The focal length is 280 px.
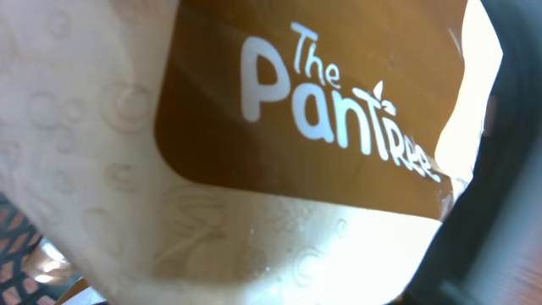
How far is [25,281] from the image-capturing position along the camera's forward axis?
0.939 feet

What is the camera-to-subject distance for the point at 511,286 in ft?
1.455

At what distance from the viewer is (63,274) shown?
0.290 meters
